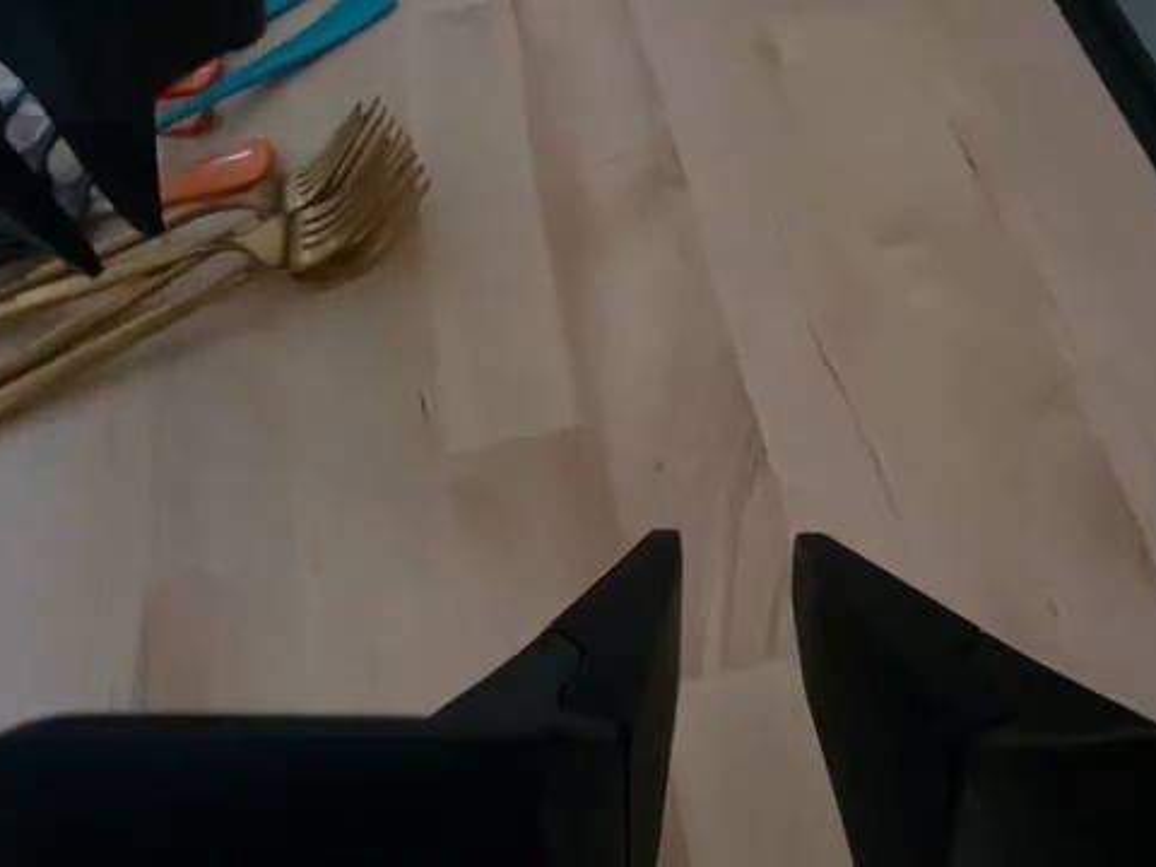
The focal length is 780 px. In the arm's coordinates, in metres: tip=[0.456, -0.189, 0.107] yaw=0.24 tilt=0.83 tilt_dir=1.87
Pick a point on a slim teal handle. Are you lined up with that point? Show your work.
Slim teal handle: pixel (295, 59)
Going straight down, the gripper lands at: (747, 700)
Offset right in the image ≈ -0.164 m
Offset up in the image ≈ 0.236 m
Image right, in the arm's axes = (cos(yaw), sin(yaw)) = (cos(0.24), sin(0.24)) = (0.971, 0.238)
Image up, in the arm's axes = (-sin(yaw), cos(yaw)) = (-0.238, 0.971)
Move = offset right · image right + offset up · image up = -0.164 · (0.971, 0.238) + 0.236 · (-0.238, 0.971) = (-0.215, 0.190) m
Target = tip + move = (0.456, -0.189) + (-0.215, 0.190) = (0.241, 0.001) m
Length of the move = √((-0.215)² + 0.190²) = 0.287 m
Lined up (within 0.02 m)? 0.287 ≥ 0.02, so no
